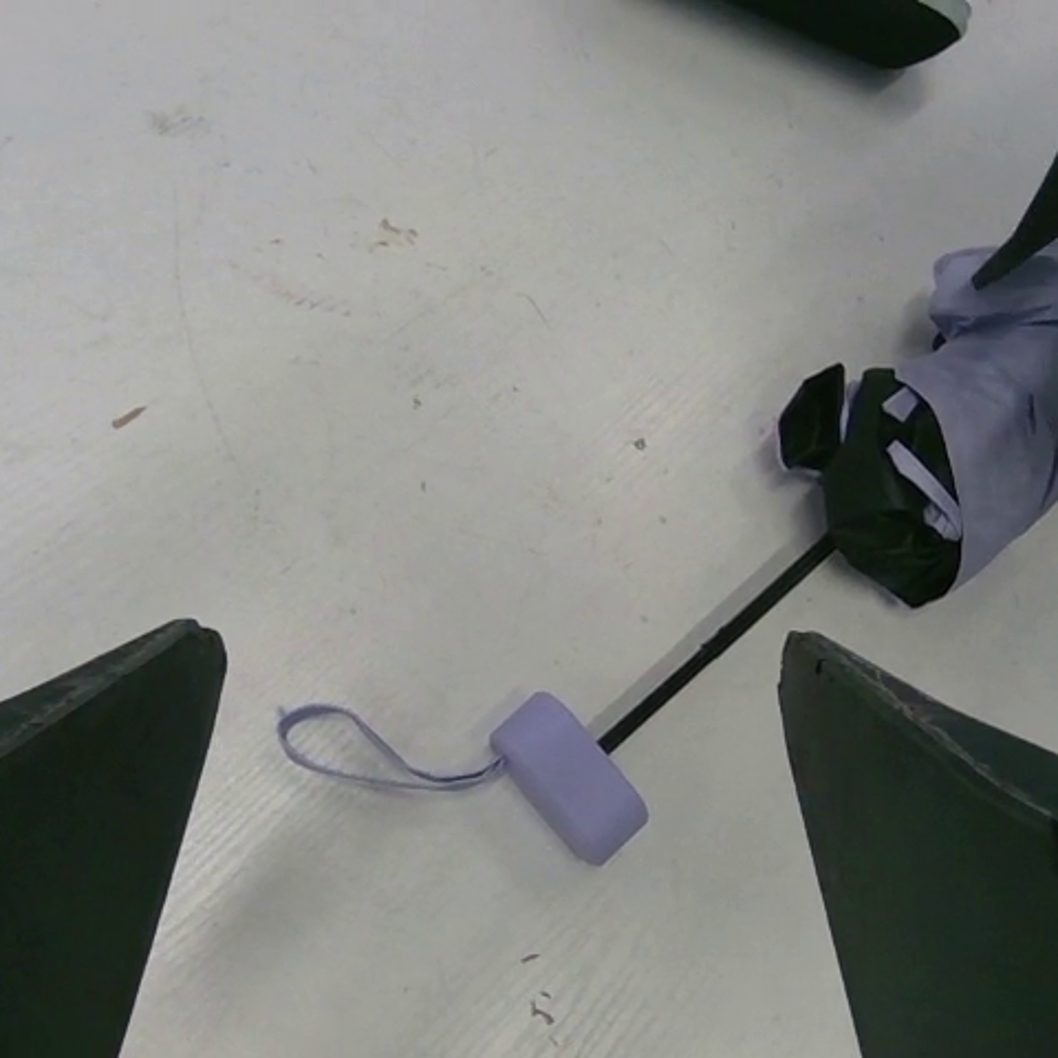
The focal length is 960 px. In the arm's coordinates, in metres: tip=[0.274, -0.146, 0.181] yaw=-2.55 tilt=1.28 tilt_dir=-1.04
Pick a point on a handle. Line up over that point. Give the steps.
Handle: at (569, 776)
Spot straight below the gripper: (401, 789)
Gap right in the image ≈ 0.053 m
Gap up in the image ≈ 0.005 m
Image right, in the arm's axes = (cos(yaw), sin(yaw)) = (cos(-2.55), sin(-2.55)) = (-0.830, -0.558)
Image up, in the arm's axes = (-sin(yaw), cos(yaw)) = (0.558, -0.830)
Move = gap right × image right + gap up × image up = 0.053 × (-0.830, -0.558) + 0.005 × (0.558, -0.830) = (-0.041, -0.034) m
New position = tip + move = (0.274, -0.146) + (-0.041, -0.034) = (0.233, -0.180) m
Length of the move = √((-0.041)² + (-0.034)²) = 0.053 m
Lined up already (within 0.02 m)? 0.053 ≥ 0.02, so no
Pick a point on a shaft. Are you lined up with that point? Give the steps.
Shaft: at (713, 644)
Spot straight below the gripper: (401, 789)
Gap right in the image ≈ 0.109 m
Gap up in the image ≈ 0.056 m
Image right, in the arm's axes = (cos(yaw), sin(yaw)) = (cos(-2.55), sin(-2.55)) = (-0.830, -0.558)
Image up, in the arm's axes = (-sin(yaw), cos(yaw)) = (0.558, -0.830)
Move = gap right × image right + gap up × image up = 0.109 × (-0.830, -0.558) + 0.056 × (0.558, -0.830) = (-0.059, -0.107) m
New position = tip + move = (0.274, -0.146) + (-0.059, -0.107) = (0.215, -0.253) m
Length of the move = √((-0.059)² + (-0.107)²) = 0.122 m
Lined up (within 0.02 m)? 0.122 ≥ 0.02, so no
